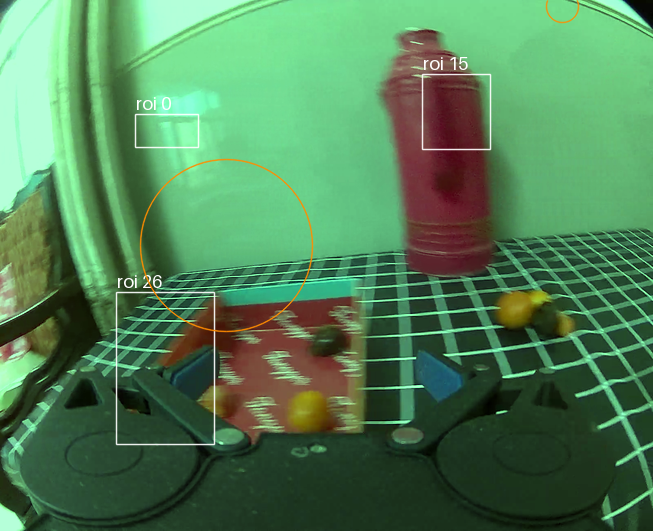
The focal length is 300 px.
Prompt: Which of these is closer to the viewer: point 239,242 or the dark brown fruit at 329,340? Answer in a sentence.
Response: Point 239,242 and the dark brown fruit at 329,340 differ in depth, and the closer of them is the dark brown fruit at 329,340.

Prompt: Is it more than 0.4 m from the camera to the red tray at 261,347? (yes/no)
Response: No.

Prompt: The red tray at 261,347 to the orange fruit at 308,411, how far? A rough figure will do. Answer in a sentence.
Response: The distance from the red tray at 261,347 to the orange fruit at 308,411 is 0.14 m.

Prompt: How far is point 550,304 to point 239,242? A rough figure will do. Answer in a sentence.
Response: The distance from point 550,304 to point 239,242 is 0.55 m.

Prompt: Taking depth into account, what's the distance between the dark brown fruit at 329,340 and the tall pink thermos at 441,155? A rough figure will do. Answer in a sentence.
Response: The 3D distance between the dark brown fruit at 329,340 and the tall pink thermos at 441,155 comes to 0.24 m.

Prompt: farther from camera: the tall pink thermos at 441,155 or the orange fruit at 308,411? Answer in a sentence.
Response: Out of the tall pink thermos at 441,155 and the orange fruit at 308,411, the one further from the camera is the tall pink thermos.

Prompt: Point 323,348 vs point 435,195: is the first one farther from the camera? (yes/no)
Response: No.

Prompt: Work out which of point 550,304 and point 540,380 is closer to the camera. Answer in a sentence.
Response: Comparing how far point 550,304 and point 540,380 are from the camera, the nearer is point 540,380.

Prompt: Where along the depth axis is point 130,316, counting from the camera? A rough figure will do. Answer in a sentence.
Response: The estimated depth of point 130,316 from the camera is 0.46 m.

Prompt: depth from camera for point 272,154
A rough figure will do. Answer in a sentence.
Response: Along the camera's viewing axis, point 272,154 is 0.52 m out.

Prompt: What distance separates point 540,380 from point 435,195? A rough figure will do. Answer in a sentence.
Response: The distance from point 540,380 to point 435,195 is 0.33 m.

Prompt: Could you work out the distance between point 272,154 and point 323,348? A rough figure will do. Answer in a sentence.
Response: Point 323,348 lies at a distance from point 272,154 of about 0.39 m.

